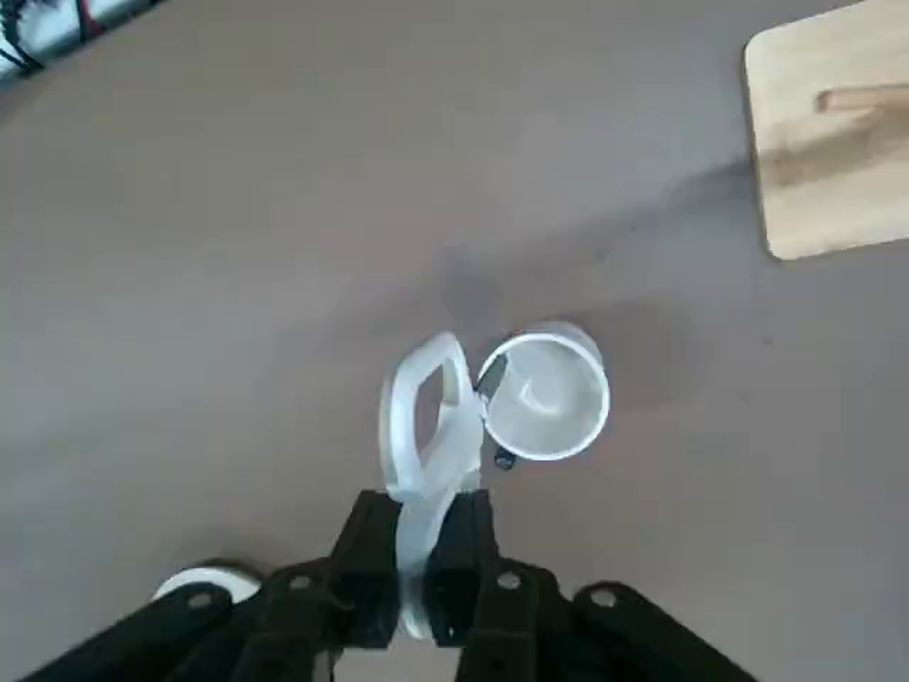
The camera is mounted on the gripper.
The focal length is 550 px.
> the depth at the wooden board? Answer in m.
0.386 m.
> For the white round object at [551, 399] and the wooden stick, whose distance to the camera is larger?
The white round object.
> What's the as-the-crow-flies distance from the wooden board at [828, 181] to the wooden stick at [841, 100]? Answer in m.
0.163 m.
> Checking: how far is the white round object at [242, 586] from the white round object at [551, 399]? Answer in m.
0.399 m.
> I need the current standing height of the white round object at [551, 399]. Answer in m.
0.083 m.
